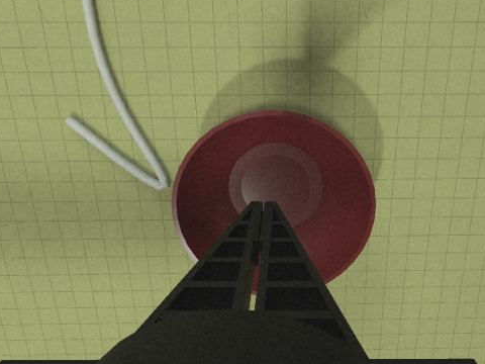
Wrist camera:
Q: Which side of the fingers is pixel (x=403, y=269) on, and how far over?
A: About 10.2 cm right, I think.
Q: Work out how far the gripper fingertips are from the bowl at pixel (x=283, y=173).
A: 9.3 cm away.
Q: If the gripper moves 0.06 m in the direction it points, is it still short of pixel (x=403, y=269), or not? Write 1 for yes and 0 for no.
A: 1
